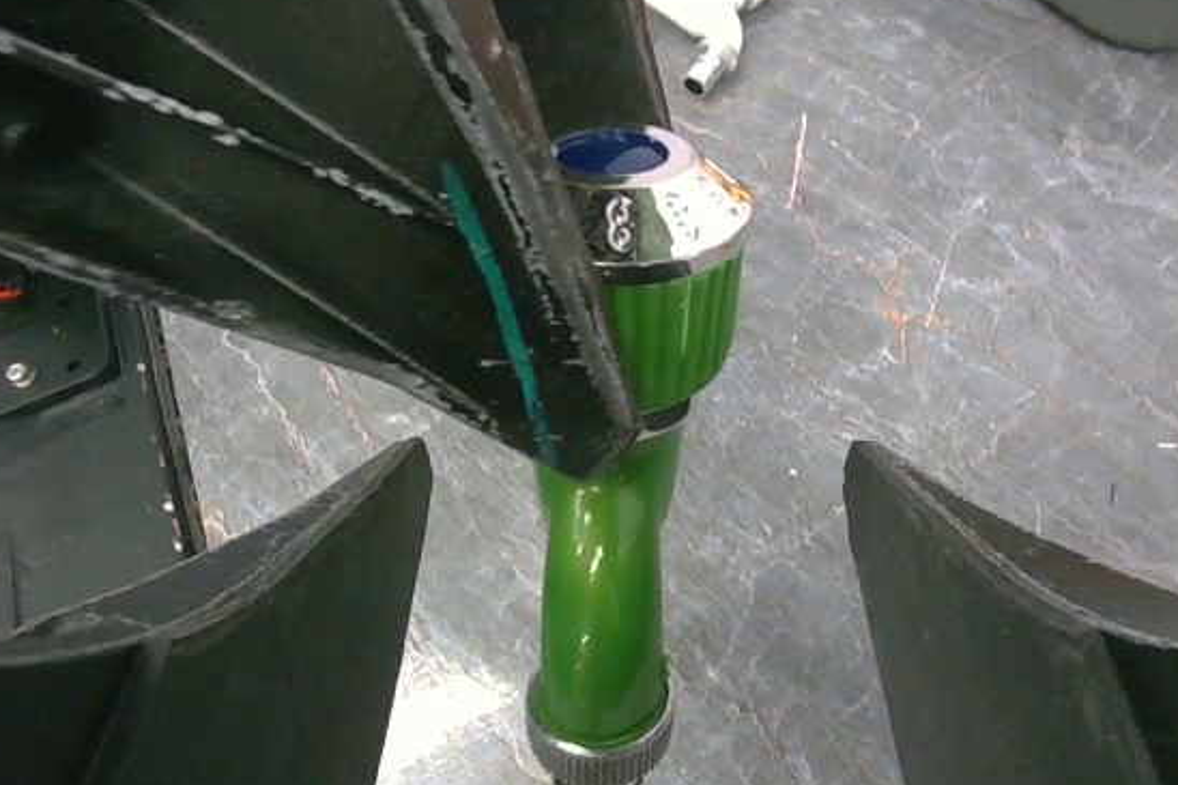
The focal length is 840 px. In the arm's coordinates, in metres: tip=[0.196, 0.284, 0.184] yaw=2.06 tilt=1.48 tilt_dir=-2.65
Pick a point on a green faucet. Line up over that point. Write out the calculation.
Green faucet: at (661, 211)
Going straight down, the gripper lands at: (638, 465)
Gap right in the image ~ 0.006 m
Gap up in the image ~ 0.003 m
Image right, in the arm's axes = (cos(yaw), sin(yaw)) = (cos(2.06), sin(2.06)) = (-0.470, 0.883)
Image up, in the arm's axes = (-sin(yaw), cos(yaw)) = (-0.883, -0.470)
Move = gap right * image right + gap up * image up = 0.006 * (-0.470, 0.883) + 0.003 * (-0.883, -0.470) = (-0.005, 0.004) m
New position = tip + move = (0.196, 0.284) + (-0.005, 0.004) = (0.191, 0.288) m
Distance to move = sqrt((-0.005)**2 + 0.004**2) = 0.006 m
Lined up before moving (within 0.02 m)? 0.006 < 0.02, so yes
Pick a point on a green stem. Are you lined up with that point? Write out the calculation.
Green stem: at (602, 669)
Going straight down, the gripper lands at: (638, 465)
Gap right in the image ~ -0.005 m
Gap up in the image ~ -0.038 m
Image right, in the arm's axes = (cos(yaw), sin(yaw)) = (cos(2.06), sin(2.06)) = (-0.470, 0.883)
Image up, in the arm's axes = (-sin(yaw), cos(yaw)) = (-0.883, -0.470)
Move = gap right * image right + gap up * image up = -0.005 * (-0.470, 0.883) + (-0.038) * (-0.883, -0.470) = (0.036, 0.013) m
New position = tip + move = (0.196, 0.284) + (0.036, 0.013) = (0.232, 0.297) m
Distance to move = sqrt(0.036**2 + 0.013**2) = 0.038 m
Lined up (within 0.02 m)? 0.038 >= 0.02, so no
